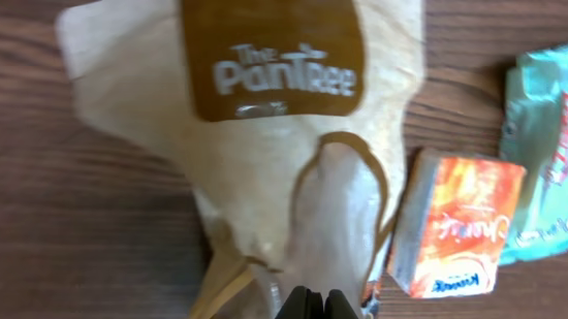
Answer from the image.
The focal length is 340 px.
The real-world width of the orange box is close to 2.1 inches.
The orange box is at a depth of 6.3 inches.
